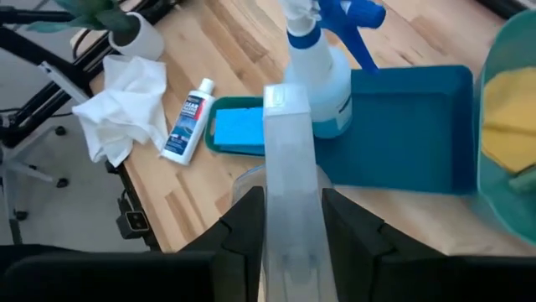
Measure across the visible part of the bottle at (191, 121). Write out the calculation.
Physical size: about 18.1 cm
Endpoints: (174, 160), (210, 79)
Size in the image = sqrt((210 - 174)^2 + (160 - 79)^2) = 89 px
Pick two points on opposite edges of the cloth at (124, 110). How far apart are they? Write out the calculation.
Physical size: about 20.3 cm
Endpoints: (73, 111), (162, 110)
Size in the image = sqrt((162 - 73)^2 + (111 - 110)^2) = 89 px
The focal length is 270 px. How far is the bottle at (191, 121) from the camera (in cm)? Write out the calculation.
Depth = focal length * physical size / size in the image = 270 * 18.1 / 89 = 54.9 cm
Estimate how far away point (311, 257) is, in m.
0.082
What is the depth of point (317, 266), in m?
0.081
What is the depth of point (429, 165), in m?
0.422
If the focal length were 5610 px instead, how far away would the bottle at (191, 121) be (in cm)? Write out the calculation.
Depth = focal length * physical size / size in the image = 5610 * 18.1 / 89 = 1140.9 cm
